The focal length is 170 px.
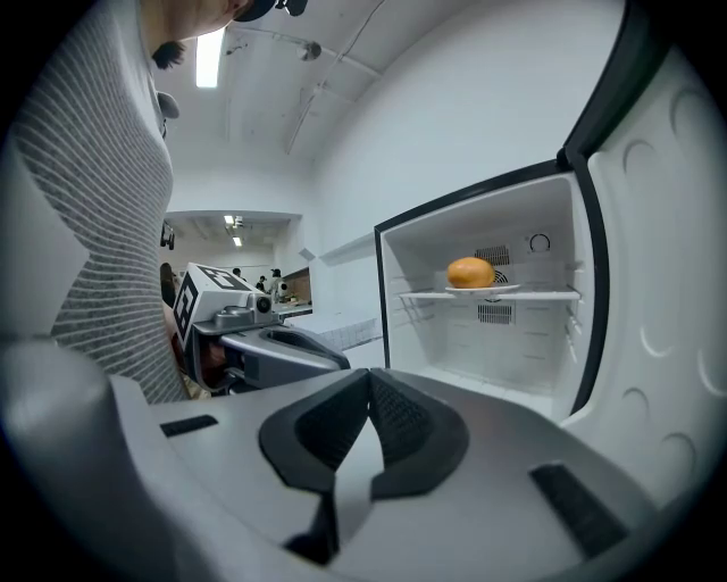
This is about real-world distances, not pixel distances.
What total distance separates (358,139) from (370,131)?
20.2cm

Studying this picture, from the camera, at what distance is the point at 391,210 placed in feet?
3.86

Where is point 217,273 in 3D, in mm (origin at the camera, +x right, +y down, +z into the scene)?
(-170, -15, 159)

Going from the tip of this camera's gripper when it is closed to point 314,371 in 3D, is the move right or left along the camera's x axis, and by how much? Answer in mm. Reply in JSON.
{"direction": "left", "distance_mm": 29}

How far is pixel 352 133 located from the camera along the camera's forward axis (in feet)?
4.78

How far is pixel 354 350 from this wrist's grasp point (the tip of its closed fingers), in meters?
0.80

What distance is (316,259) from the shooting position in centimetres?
230.4

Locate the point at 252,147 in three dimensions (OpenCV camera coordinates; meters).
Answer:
(-1.635, -1.989, 1.783)

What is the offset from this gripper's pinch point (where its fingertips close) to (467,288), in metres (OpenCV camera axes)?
(0.187, -0.051, 0.180)

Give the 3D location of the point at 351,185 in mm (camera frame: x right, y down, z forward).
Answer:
(-157, -989, 1545)

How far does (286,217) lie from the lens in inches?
88.58

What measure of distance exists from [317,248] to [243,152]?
5.802 ft

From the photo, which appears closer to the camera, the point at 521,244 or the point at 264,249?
the point at 521,244

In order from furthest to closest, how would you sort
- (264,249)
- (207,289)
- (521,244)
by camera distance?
1. (264,249)
2. (521,244)
3. (207,289)

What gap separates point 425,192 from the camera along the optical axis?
3.070 ft

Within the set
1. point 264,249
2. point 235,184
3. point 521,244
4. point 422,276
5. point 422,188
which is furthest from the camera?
point 264,249

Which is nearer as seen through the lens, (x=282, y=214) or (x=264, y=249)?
(x=282, y=214)

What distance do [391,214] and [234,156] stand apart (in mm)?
2375

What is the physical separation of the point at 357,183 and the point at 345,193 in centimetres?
20.6

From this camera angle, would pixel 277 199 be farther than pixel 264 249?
No

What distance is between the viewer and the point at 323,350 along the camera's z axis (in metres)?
0.14

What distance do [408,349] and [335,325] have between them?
0.95 meters

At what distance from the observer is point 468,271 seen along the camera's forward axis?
27.7 centimetres

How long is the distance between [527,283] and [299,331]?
0.47 m

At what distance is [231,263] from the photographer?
158.37 inches

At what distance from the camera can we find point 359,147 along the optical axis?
4.573 ft

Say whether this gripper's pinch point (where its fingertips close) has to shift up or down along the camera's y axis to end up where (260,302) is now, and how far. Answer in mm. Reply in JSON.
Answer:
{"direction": "up", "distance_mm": 36}
